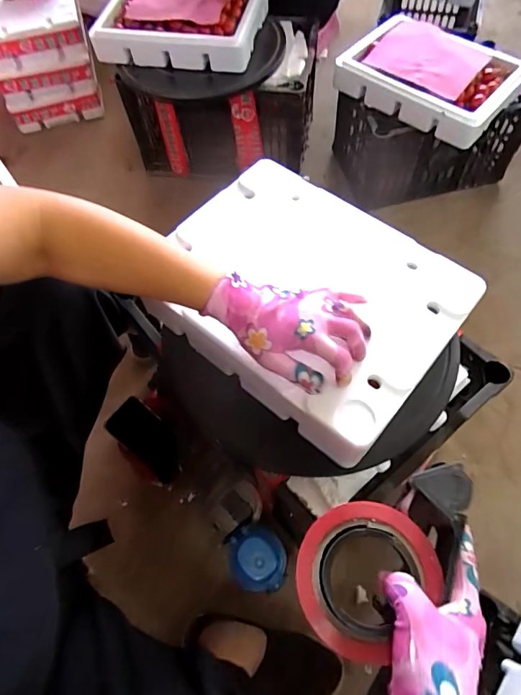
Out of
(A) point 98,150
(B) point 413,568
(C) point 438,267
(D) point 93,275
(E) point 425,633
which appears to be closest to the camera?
(E) point 425,633

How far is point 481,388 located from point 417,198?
75.2cm

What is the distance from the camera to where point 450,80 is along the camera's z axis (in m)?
0.909

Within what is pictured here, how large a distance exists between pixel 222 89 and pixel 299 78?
7.08 inches

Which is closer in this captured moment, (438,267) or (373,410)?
(373,410)

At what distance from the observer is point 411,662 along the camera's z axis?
274 millimetres

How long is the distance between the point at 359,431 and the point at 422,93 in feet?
2.708

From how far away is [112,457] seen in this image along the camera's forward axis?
79.5 cm

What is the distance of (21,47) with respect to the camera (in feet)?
3.928

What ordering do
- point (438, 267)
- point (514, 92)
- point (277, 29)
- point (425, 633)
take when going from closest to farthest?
1. point (425, 633)
2. point (438, 267)
3. point (514, 92)
4. point (277, 29)

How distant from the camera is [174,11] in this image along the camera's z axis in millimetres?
965

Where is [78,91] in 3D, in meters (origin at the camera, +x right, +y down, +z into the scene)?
(-0.560, -0.789, 1.323)

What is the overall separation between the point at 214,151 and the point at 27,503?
108.9cm

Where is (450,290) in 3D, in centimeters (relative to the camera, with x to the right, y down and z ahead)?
(21.7, -6.6, 49.2)

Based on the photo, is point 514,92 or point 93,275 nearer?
point 93,275

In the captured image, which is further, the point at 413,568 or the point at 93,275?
the point at 93,275

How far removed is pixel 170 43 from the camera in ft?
3.078

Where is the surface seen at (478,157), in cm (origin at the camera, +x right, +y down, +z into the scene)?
(56.7, -49.4, 111.4)

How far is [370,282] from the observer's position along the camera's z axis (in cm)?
52.3

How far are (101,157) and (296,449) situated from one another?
52.69 inches

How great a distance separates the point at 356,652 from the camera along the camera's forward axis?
1.025 feet

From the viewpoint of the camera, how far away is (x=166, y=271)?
400mm

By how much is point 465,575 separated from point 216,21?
1.111 meters
